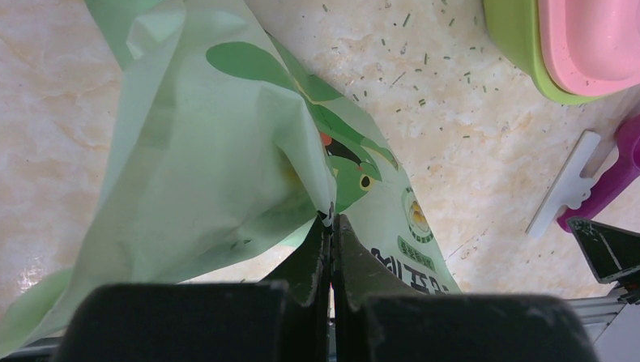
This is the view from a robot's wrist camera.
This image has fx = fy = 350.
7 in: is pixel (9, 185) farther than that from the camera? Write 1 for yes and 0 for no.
1

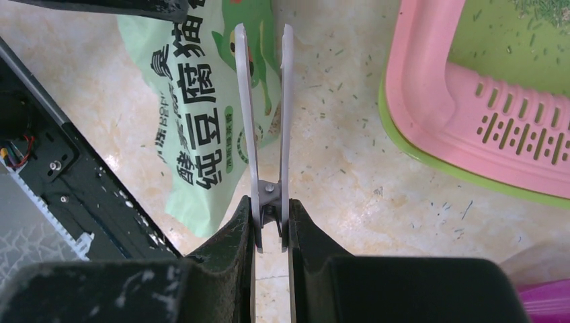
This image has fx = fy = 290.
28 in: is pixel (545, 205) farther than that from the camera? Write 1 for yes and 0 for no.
0

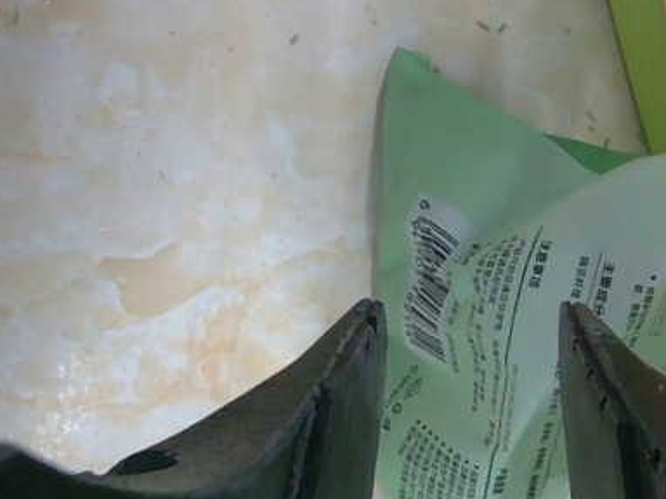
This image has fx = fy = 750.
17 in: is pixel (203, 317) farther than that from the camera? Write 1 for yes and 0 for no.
0

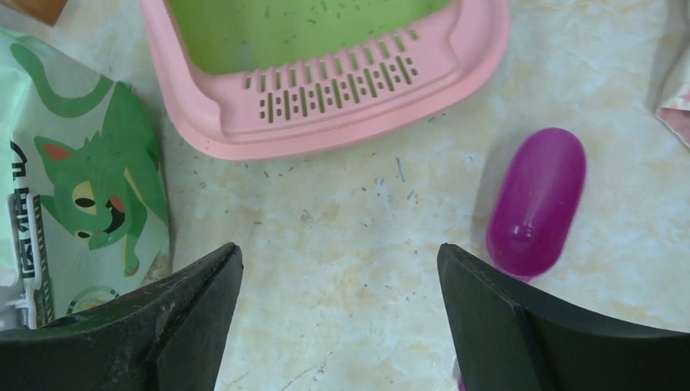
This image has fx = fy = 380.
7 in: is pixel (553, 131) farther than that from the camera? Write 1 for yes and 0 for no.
1

